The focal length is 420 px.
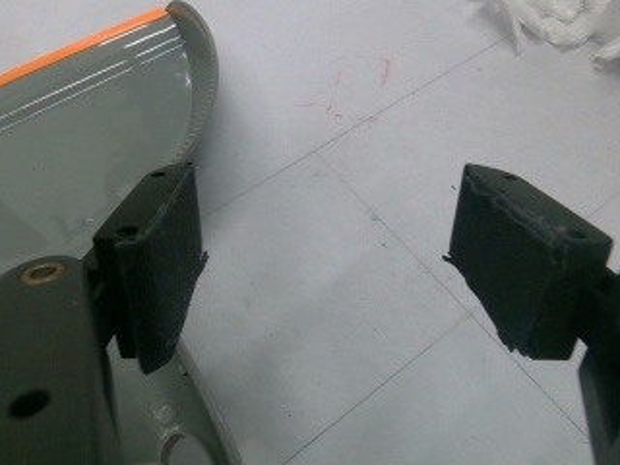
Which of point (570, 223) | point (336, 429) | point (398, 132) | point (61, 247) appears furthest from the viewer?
point (398, 132)

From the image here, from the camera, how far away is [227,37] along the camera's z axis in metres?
0.228

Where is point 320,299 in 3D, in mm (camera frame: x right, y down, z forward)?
(4, 25, 155)

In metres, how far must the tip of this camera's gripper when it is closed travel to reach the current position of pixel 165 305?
0.044

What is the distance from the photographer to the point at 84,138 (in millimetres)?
196

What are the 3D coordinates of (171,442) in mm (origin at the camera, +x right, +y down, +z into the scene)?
(-44, 66, 131)

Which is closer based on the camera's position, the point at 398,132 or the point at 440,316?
the point at 440,316

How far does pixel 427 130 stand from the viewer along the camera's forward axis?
19.0cm

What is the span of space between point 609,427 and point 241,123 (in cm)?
17.4

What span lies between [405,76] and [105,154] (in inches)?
5.82

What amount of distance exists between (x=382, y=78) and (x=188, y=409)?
0.170m

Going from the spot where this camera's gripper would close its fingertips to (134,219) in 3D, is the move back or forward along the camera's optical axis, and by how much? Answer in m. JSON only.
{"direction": "back", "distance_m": 0.027}

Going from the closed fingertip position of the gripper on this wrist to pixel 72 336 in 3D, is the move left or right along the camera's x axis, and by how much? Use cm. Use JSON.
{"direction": "left", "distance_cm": 3.8}

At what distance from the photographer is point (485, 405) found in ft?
0.442

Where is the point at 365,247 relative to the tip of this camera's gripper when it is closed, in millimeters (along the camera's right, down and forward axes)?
(19, 10, 56)

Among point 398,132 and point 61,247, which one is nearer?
point 61,247

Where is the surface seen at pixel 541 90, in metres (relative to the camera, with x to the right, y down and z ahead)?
(0.109, -0.067, 0.199)

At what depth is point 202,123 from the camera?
15.0cm

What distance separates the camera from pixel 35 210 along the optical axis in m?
0.178

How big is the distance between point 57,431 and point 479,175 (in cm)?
9.5

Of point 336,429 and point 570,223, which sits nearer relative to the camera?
point 570,223

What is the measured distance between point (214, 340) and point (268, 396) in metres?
0.028

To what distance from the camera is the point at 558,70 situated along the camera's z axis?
204 millimetres

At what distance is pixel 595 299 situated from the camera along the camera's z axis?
74mm

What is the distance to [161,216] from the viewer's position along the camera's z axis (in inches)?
3.26

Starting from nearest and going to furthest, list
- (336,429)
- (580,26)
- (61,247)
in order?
1. (336,429)
2. (61,247)
3. (580,26)

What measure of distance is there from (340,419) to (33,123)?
0.196 metres
